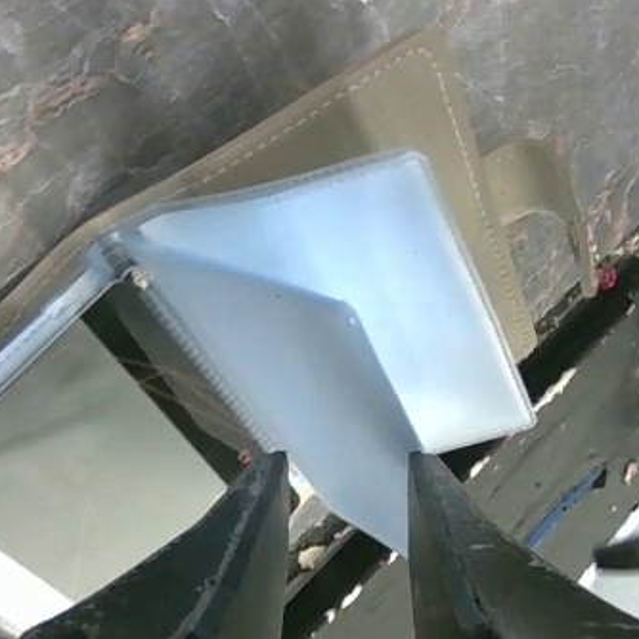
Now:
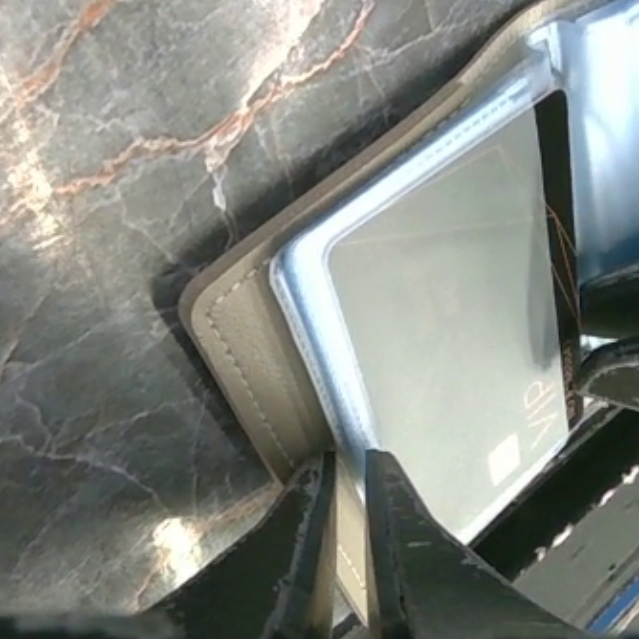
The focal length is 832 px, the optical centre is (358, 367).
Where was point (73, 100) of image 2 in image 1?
out of view
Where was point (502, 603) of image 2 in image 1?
on the gripper
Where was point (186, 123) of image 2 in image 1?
out of view
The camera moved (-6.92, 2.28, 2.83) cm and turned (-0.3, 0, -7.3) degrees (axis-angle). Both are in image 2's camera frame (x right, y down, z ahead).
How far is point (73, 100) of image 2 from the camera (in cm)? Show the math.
Match in image 1: out of view, so can't triangulate
Estimated depth: about 9.8 cm
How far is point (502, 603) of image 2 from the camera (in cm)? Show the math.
Match in image 1: it moves with the camera, so can't triangulate
Estimated depth: about 8.2 cm
